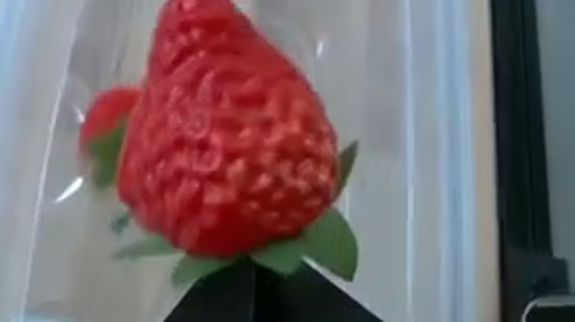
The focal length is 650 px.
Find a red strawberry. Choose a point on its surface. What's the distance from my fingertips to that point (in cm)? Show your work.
Where the fingertips would meet: at (267, 281), depth: about 11.0 cm
Red strawberry: at (227, 163), depth: about 8.5 cm
Ahead = object depth - fingertip depth = 8.5 - 11.0 = -2.5 cm
Right of the fingertips: about -0.7 cm
Down from the fingertips: about -2.0 cm
Straight-line distance = sqrt(ahead^2 + right^2 + down^2) = sqrt((-2.5)^2 + (-0.7)^2 + (-2.0)^2) = 3.3 cm
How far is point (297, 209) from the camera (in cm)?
8.7
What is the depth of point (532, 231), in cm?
22.2
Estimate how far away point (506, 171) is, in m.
0.23
